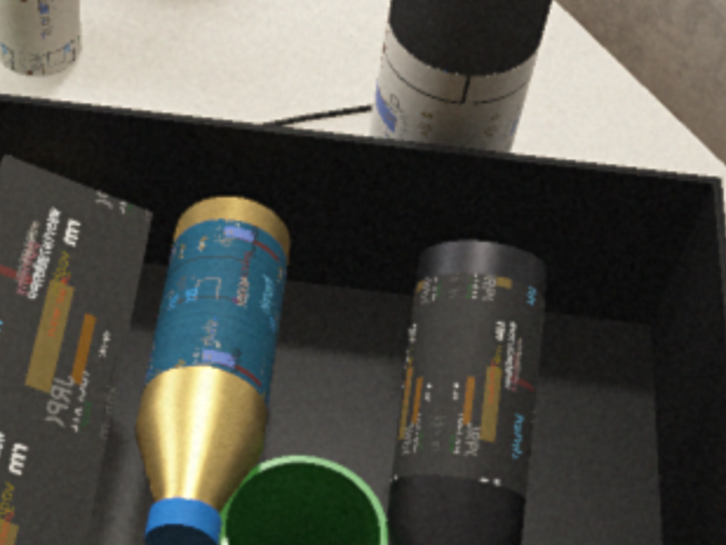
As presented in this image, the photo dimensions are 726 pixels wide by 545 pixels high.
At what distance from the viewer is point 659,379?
0.816 m

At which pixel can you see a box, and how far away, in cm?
(5, 424), 61.3 cm

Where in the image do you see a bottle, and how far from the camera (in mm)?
[210,372], 646 mm

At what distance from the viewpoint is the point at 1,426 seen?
61.2 cm

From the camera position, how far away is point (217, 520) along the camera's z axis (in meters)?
0.620

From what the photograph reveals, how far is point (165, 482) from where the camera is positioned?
625 mm

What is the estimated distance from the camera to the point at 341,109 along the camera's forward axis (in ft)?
3.025
